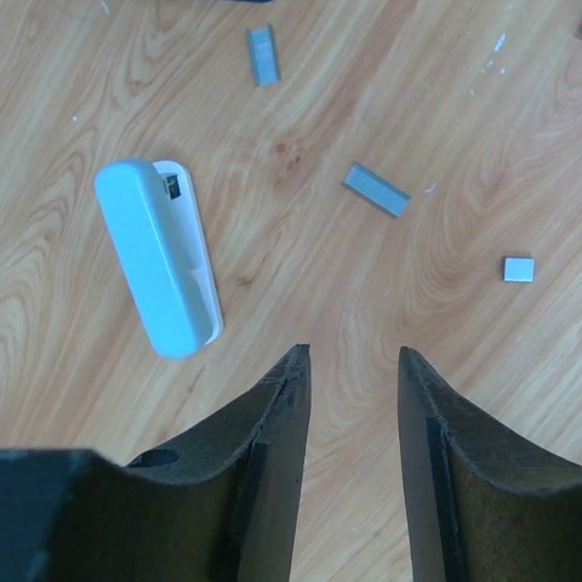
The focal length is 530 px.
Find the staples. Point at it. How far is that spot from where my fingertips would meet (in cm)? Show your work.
Where the fingertips would meet: pixel (352, 357), depth ≈ 14.9 cm
Staples: pixel (377, 192), depth ≈ 27.8 cm
Ahead = object depth - fingertip depth = 27.8 - 14.9 = 12.9 cm
Right of the fingertips ≈ 1.2 cm
Down from the fingertips ≈ -7.3 cm
Distance = √(ahead² + right² + down²) = √(12.9² + 1.2² + (-7.3)²) = 14.9 cm
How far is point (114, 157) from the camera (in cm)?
30.6
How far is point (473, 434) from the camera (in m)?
0.087
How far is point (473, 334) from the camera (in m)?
0.287
